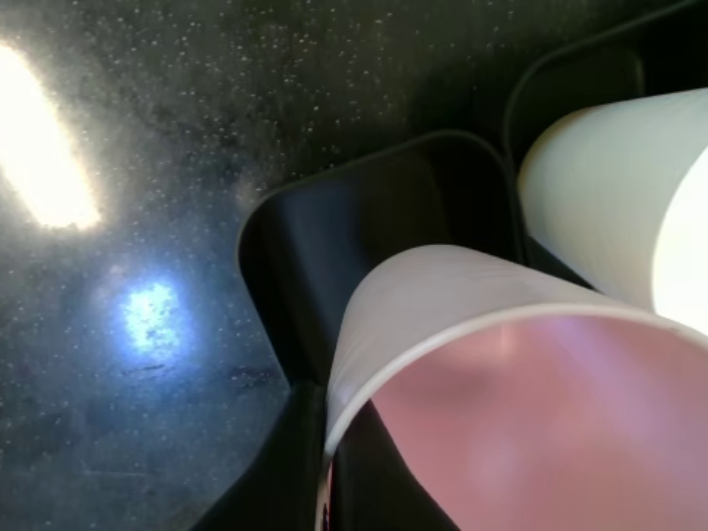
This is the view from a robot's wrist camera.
What's the camera depth reading for the white cup at (667, 192)?
Answer: 12.2 cm
What depth would a depth sensor at the camera report for the pink cup at (549, 398)?
Answer: 14.2 cm
Identify the one closer to the camera: the spot at pixel (652, 506) or the spot at pixel (691, 62).
Answer: The spot at pixel (652, 506)
Where along the depth axis is the spot at pixel (68, 120), counting from the camera?
Answer: 15.8 cm
